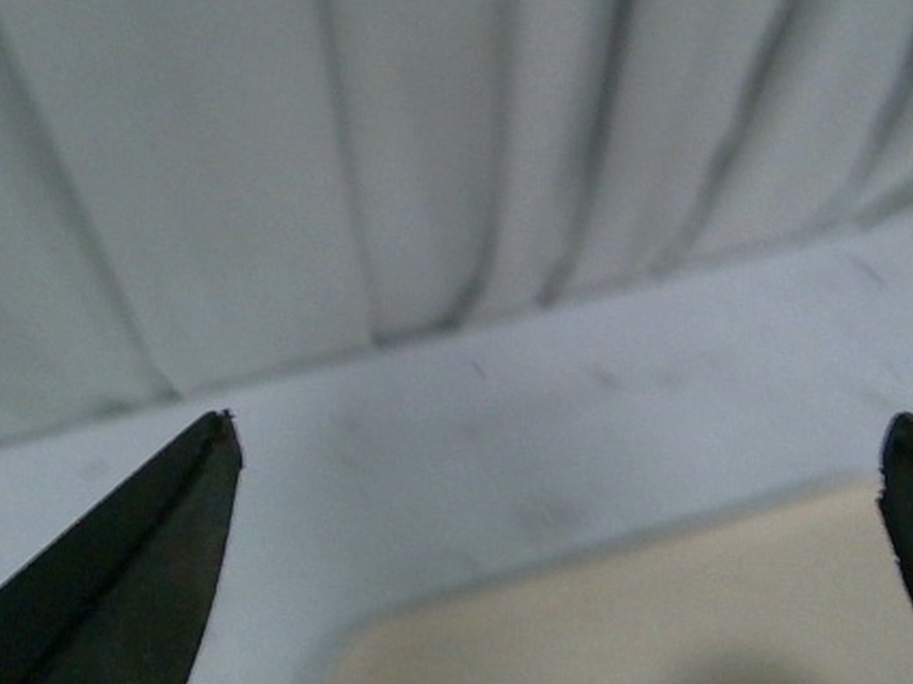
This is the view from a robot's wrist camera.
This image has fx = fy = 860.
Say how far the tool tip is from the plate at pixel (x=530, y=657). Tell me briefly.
roughly 27.5 cm

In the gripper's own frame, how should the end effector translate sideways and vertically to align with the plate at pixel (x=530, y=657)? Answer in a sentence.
Go 1.7 cm to the right and 24.1 cm down.

